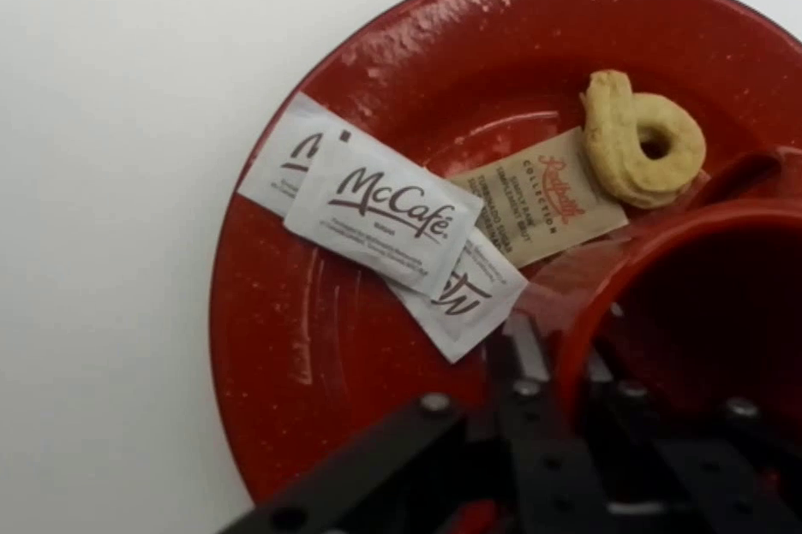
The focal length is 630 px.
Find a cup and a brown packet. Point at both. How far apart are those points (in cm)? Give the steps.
Cup: pixel (750, 300), depth: about 19.4 cm
Brown packet: pixel (551, 210), depth: about 24.9 cm
Gap in the image plane: about 6.2 cm
Depth gap = 24.9 - 19.4 = 5.5 cm
Distance = sqrt(gap in the image plane^2 + depth gap^2) = sqrt(6.2^2 + 5.5^2) = 8.3 cm
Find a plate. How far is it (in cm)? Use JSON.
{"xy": [456, 78], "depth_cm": 24.1}
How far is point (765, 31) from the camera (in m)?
0.237
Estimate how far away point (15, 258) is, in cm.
24.6
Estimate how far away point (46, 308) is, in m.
0.245
